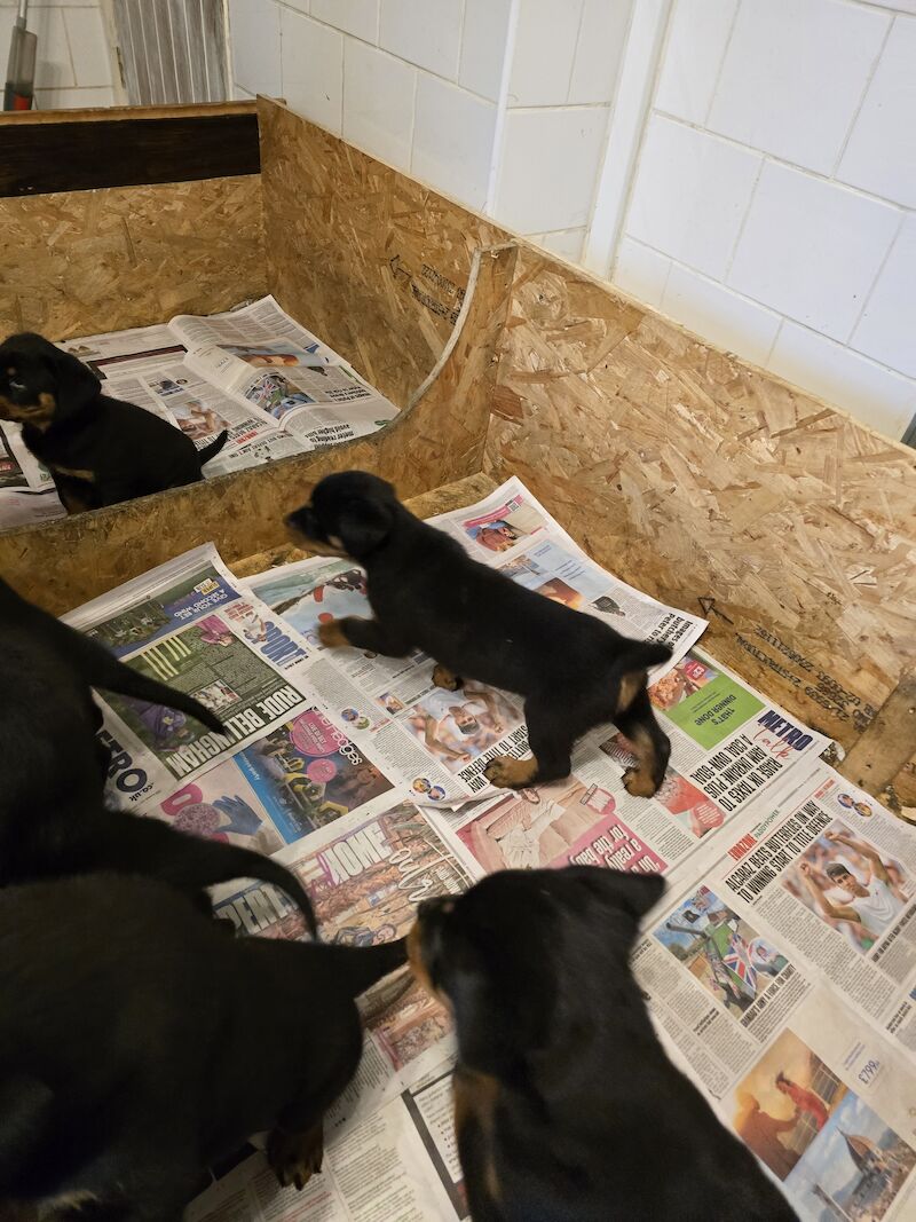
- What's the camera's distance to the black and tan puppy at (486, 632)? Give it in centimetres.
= 72.0
